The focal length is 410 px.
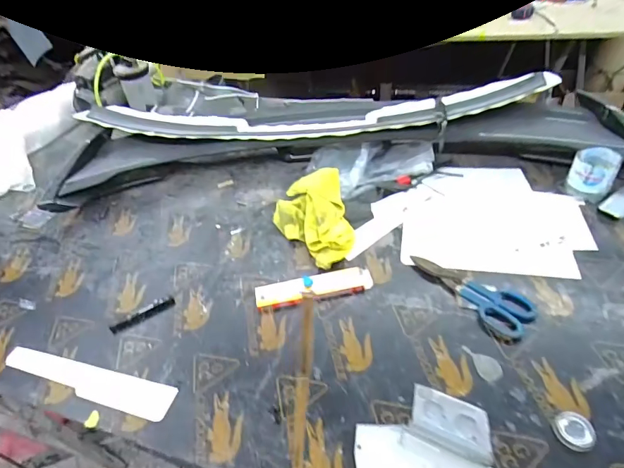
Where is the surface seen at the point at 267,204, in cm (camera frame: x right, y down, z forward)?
(-11.9, -8.0, 107.9)

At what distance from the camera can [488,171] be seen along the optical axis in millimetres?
1089

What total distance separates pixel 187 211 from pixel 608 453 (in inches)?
38.51

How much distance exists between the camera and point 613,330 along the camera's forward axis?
718 millimetres

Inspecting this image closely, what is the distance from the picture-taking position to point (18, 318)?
0.862 m

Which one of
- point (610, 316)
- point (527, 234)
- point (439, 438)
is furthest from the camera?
point (527, 234)

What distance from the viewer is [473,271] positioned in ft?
2.797

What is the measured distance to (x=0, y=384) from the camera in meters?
0.748

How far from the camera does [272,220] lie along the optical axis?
3.286 feet

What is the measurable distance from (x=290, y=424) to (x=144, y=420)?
0.249m

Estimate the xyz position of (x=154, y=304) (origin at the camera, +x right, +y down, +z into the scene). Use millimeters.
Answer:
(-332, 149, 852)

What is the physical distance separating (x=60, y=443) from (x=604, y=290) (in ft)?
5.299

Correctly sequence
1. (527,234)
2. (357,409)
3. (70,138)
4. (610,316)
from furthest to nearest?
1. (70,138)
2. (527,234)
3. (610,316)
4. (357,409)

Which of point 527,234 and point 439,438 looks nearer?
point 439,438

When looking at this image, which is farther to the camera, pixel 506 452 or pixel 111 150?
pixel 111 150

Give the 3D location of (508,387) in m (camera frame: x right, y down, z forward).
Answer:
(0.321, 0.251, 0.667)

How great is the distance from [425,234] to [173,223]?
2.078 feet

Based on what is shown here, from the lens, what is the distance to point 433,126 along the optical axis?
105.9 cm

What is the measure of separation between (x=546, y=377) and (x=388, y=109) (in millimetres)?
792

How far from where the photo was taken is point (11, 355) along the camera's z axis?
0.796 metres

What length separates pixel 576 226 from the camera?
0.911m

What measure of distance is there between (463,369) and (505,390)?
0.068 meters

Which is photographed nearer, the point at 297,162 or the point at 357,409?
the point at 357,409
